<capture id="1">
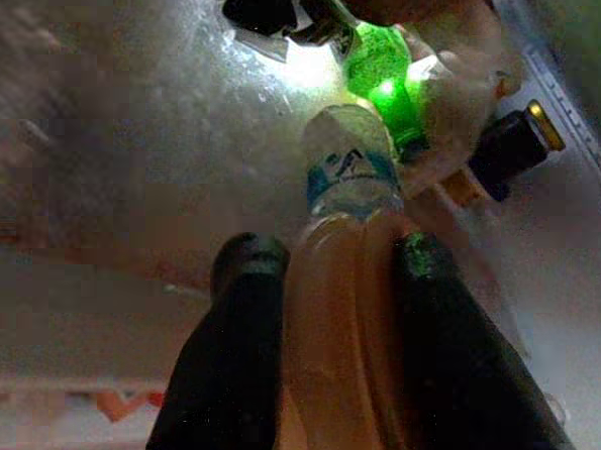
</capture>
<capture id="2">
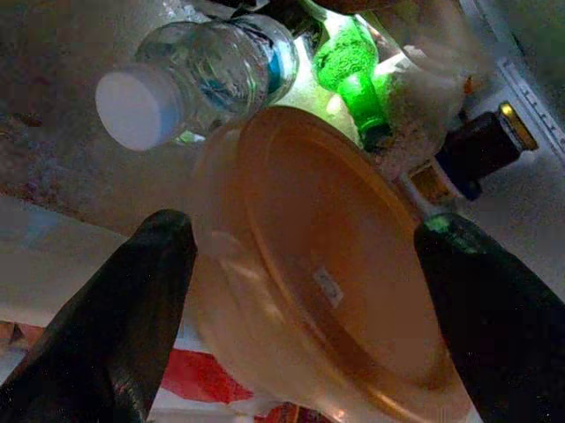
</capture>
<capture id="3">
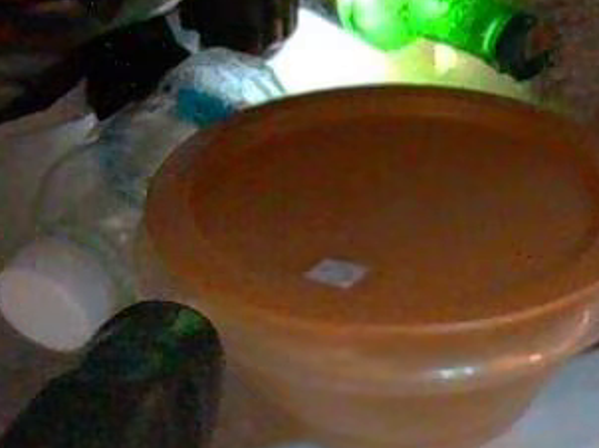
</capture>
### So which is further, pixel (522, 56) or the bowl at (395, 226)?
pixel (522, 56)

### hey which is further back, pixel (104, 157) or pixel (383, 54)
pixel (383, 54)

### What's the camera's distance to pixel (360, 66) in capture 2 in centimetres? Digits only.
32.9

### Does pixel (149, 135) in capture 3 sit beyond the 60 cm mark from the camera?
no

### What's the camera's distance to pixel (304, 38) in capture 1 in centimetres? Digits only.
32.4

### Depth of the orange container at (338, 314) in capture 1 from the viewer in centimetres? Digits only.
7.4

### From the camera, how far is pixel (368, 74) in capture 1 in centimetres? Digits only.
35.4

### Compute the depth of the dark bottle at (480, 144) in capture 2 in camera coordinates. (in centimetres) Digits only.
39.8

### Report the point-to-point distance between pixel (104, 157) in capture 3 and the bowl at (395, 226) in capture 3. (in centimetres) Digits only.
11.3

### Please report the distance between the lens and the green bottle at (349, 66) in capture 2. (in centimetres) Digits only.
32.8

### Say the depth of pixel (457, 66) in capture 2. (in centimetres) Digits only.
33.7

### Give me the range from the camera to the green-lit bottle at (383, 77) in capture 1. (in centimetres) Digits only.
35.7

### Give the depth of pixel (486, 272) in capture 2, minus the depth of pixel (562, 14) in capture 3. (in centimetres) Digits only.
-30.3

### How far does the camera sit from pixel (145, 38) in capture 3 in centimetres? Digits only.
37.0

